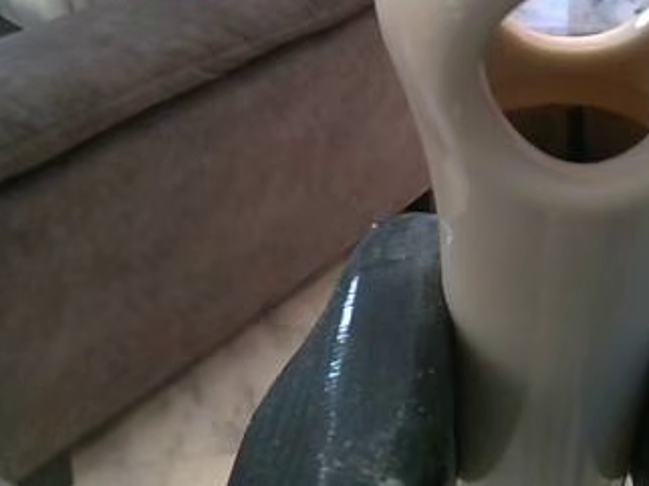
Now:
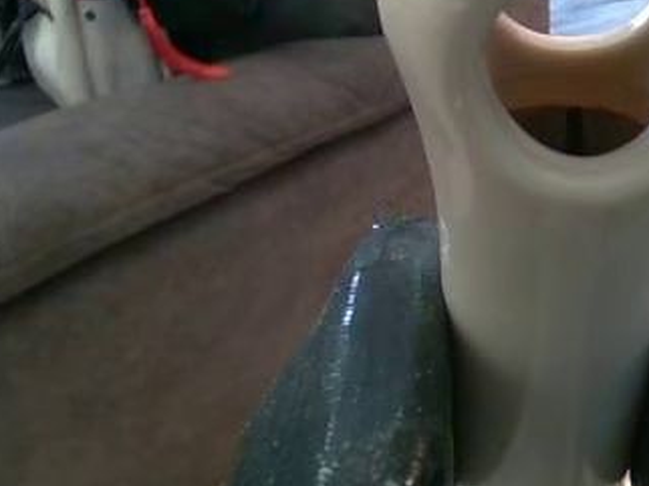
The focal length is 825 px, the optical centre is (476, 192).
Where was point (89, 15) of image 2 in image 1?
out of view
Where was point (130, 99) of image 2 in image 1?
[119, 6]
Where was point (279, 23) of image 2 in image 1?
out of view
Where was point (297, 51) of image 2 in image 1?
out of view
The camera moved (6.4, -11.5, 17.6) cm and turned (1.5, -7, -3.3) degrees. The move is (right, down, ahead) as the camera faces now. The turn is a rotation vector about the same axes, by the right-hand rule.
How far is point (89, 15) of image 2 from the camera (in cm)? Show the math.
In image 1: out of view, so can't triangulate
Depth by eye: about 88.6 cm
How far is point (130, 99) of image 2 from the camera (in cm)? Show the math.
In image 1: (119, 6)
Lens distortion: small
Corrected for the turn = (119, 6) rotated by (-1.5, 7, 3.3) degrees = (245, 20)
Shift in x = 245 - 130 = 115 px
Pixels from centre = 245 - 476 = -231 px
Depth = (focal length * move right - pixels from centre * move ahead) / shift = (825 * 6.4 - (-231) * 17.6) / 115 = (5280 - (-4065.6)) / 115 = 9345.6 / 115 = 81.3 cm
